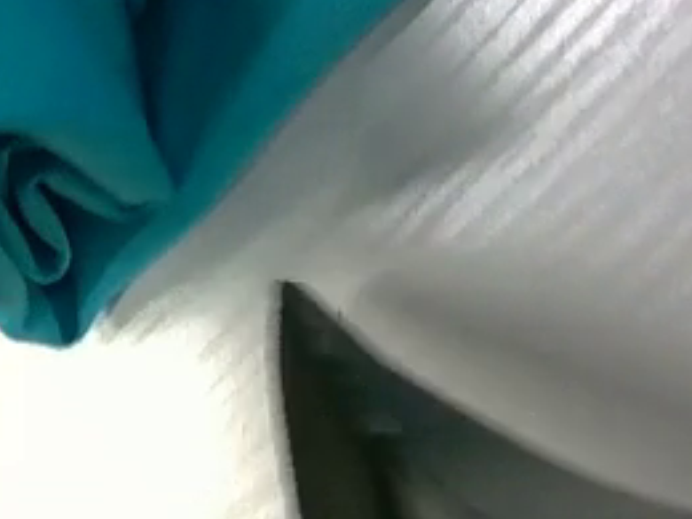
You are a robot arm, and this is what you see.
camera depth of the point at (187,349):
7.1 inches
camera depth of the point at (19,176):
5.5 inches
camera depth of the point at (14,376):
8.1 inches
